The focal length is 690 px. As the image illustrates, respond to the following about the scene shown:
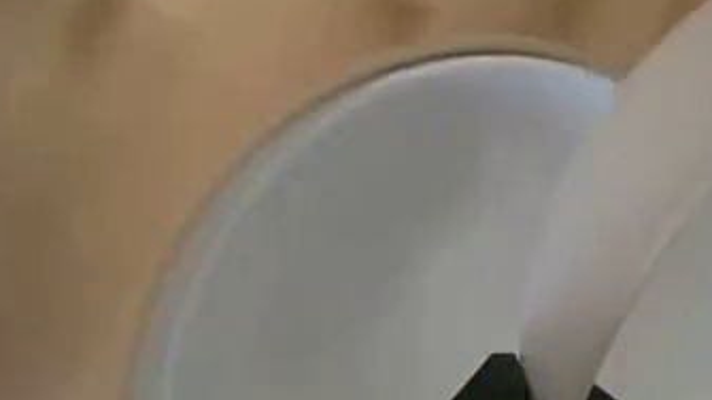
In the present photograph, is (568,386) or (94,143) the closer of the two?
(568,386)

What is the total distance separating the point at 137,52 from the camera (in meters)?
0.226

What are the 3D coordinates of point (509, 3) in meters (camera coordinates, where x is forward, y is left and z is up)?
(0.268, -0.060, 0.076)

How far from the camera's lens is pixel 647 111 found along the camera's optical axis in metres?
0.092

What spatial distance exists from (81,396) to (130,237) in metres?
0.052

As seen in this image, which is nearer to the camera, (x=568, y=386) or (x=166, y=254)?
(x=568, y=386)

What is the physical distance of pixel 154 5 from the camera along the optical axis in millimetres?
227

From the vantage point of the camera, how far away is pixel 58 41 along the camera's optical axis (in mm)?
219

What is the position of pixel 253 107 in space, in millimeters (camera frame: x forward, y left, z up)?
(238, 32, 30)

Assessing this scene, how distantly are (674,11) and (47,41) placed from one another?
0.242 meters

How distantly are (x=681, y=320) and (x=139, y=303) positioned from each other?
0.171m

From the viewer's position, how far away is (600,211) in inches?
3.47

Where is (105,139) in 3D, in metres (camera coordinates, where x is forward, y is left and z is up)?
(0.224, 0.074, 0.018)

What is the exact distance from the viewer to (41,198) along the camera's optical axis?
21.9 centimetres

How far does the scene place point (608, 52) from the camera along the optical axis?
28.4 cm

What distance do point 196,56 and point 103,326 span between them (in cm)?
8.9

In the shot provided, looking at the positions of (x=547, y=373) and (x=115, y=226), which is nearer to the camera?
(x=547, y=373)

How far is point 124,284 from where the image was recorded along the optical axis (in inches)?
8.93

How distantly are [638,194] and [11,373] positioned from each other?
200mm

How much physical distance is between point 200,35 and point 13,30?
0.166 feet

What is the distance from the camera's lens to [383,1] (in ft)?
0.825
